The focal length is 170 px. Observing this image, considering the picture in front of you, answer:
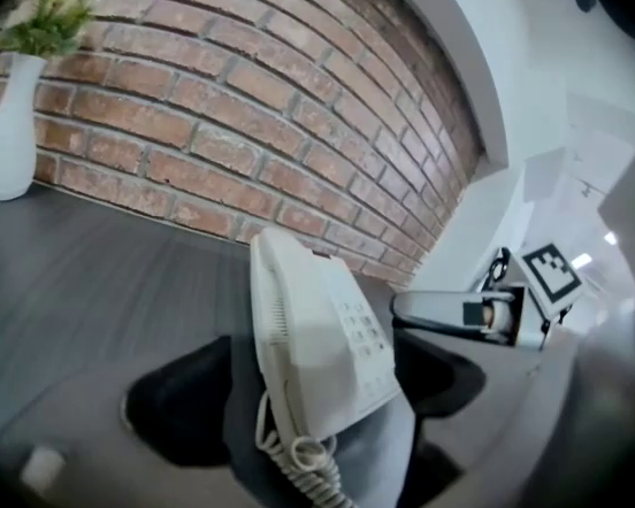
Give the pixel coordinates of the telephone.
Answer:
(319, 337)

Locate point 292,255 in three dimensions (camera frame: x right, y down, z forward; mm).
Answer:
(-24, 2, 168)

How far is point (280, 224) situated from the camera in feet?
1.101

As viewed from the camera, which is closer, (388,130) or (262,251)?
(262,251)

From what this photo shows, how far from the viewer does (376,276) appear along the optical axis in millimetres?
575

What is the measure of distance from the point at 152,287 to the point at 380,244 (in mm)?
514

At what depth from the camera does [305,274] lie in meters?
0.155

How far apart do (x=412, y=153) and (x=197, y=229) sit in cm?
52.7

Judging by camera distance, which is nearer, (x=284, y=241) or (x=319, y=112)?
(x=284, y=241)

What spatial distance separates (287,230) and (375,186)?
0.235 m

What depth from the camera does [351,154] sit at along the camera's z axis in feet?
1.064

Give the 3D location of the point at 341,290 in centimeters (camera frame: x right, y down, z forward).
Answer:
(3.1, 4.8, 22.5)

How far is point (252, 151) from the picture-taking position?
247 mm

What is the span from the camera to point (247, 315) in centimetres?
18.1

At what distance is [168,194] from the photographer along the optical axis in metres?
0.218

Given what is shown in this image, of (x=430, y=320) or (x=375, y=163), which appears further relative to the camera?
(x=375, y=163)

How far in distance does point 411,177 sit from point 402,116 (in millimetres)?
163

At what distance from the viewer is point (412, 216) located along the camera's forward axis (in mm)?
507
